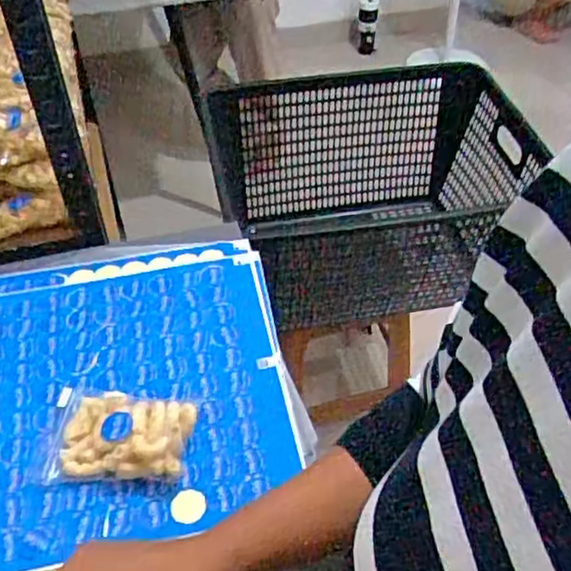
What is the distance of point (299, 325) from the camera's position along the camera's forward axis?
1115 millimetres

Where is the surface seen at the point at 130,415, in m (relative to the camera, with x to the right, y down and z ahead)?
(-0.138, 0.115, 0.594)

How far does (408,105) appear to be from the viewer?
1258mm

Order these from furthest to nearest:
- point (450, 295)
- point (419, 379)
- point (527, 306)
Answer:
point (450, 295) → point (419, 379) → point (527, 306)

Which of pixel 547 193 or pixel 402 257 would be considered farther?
pixel 402 257

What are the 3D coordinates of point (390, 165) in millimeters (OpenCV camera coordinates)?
(210, -242, 1336)

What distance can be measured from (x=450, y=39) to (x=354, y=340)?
1266 millimetres

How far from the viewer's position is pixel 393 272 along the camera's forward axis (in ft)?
3.445

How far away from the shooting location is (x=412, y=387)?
495 mm

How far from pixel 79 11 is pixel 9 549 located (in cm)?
128.8

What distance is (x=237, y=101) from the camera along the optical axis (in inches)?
46.25

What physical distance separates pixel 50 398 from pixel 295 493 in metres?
0.299

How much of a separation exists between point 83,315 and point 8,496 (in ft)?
0.661

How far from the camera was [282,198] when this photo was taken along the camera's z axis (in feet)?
4.377

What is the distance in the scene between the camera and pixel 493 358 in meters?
0.294

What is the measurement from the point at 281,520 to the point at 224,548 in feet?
0.135

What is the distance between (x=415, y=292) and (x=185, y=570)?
29.55 inches

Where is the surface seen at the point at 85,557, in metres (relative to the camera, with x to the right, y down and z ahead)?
(-0.126, 0.171, 0.423)

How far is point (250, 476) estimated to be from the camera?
58.9 centimetres

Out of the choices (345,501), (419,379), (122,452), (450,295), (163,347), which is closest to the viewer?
(345,501)

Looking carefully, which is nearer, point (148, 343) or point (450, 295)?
point (148, 343)

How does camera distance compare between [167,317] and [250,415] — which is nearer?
[250,415]

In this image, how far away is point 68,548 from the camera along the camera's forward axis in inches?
21.67
